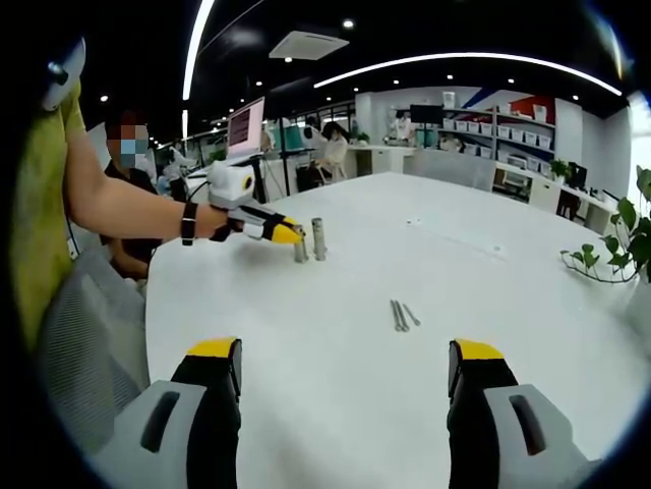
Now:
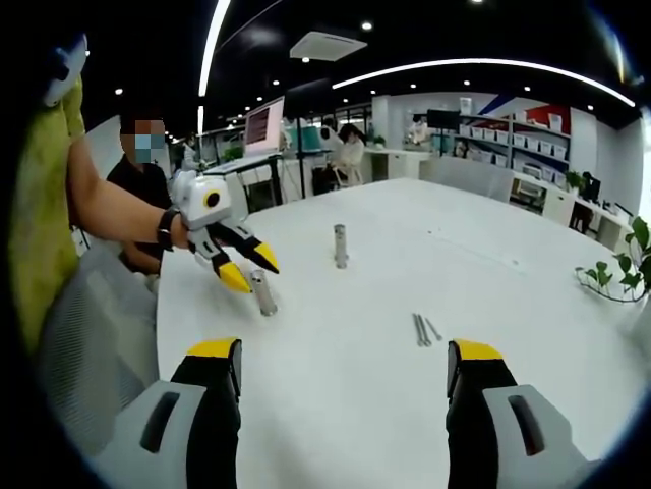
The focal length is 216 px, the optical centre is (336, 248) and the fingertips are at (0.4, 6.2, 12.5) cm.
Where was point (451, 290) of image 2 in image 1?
[431, 278]
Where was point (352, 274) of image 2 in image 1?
[333, 267]
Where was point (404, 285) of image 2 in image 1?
[383, 275]
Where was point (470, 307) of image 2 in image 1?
[451, 293]
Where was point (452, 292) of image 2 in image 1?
[432, 280]
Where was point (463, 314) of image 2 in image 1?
[443, 300]
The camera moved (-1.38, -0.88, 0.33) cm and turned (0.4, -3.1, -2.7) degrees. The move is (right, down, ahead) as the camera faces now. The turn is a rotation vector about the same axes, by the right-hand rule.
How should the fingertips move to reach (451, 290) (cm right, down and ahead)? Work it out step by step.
In image 1: (431, 278)
Lens distortion: too large to triangulate
Depth ≈ 29.7 cm
Right of the camera ≈ 17.8 cm
Down from the camera ≈ 6.6 cm
From the fingertips = (right, down, depth) − fingertips = (17.8, 6.6, 29.7) − (0.4, 6.2, 12.5) = (17.4, 0.4, 17.2) cm
If I closed now, would that point be between the fingertips? no
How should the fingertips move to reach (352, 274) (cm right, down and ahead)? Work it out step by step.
In image 1: (333, 267)
Lens distortion: small
Without the rotation = (333, 267) rotated by (-0.4, 3.1, 2.7) degrees = (344, 269)
Parallax in x = 344 − 352 = -8 px, too small to triangulate
Depth ≈ 35.6 cm
Right of the camera = (x − centre x) × depth ÷ focal length = (352 − 336) × 35.6 ÷ 216 = 2.6 cm
Down from the camera = (y − centre y) × depth ÷ focal length = (274 − 248) × 35.6 ÷ 216 = 4.3 cm
From the fingertips = (right, down, depth) − fingertips = (2.6, 4.3, 35.6) − (0.4, 6.2, 12.5) = (2.2, -1.9, 23.1) cm
If I closed now, would that point be between the fingertips? no
